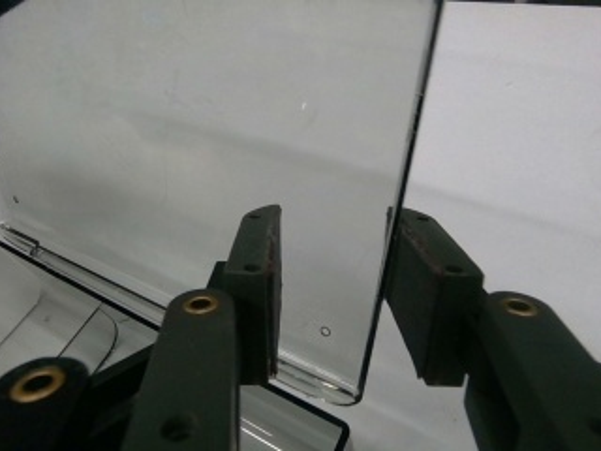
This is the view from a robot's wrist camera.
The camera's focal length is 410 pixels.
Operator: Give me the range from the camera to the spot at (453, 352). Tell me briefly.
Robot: The estimated depth of the spot at (453, 352) from the camera is 7.4 cm.
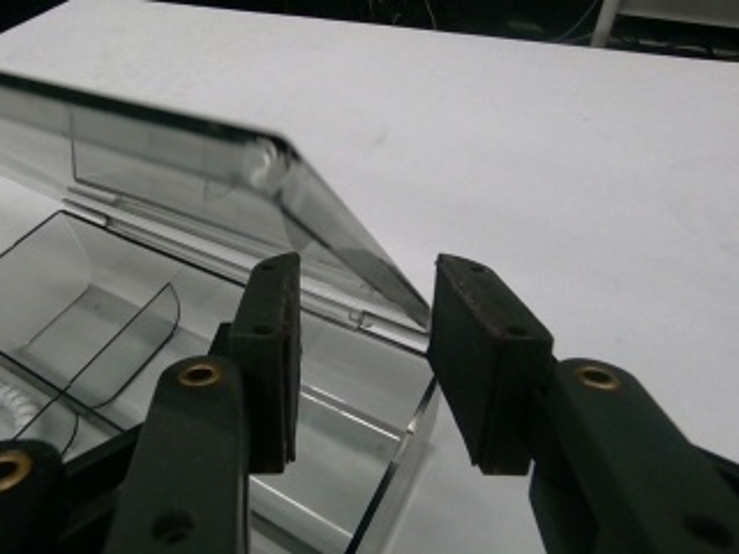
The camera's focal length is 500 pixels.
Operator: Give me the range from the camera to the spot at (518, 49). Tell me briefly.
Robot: The estimated depth of the spot at (518, 49) from the camera is 39.0 cm.
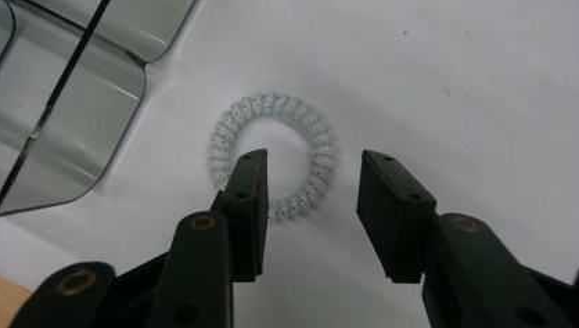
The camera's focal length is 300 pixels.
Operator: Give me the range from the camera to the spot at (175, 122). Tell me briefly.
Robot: The estimated depth of the spot at (175, 122) from the camera is 12.6 cm.
